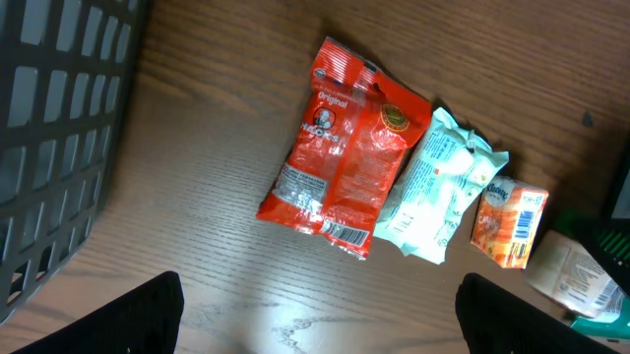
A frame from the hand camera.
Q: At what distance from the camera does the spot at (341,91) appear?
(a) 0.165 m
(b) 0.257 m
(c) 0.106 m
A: b
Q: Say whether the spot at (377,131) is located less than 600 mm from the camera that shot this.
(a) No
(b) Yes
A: b
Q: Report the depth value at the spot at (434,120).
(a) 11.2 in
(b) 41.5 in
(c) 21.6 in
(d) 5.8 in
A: a
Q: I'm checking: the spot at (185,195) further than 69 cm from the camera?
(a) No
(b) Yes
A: a
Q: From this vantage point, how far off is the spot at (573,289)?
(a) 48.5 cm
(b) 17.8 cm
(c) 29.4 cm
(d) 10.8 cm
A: c
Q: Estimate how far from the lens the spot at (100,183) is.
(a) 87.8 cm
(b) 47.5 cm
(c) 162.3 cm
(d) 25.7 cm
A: d
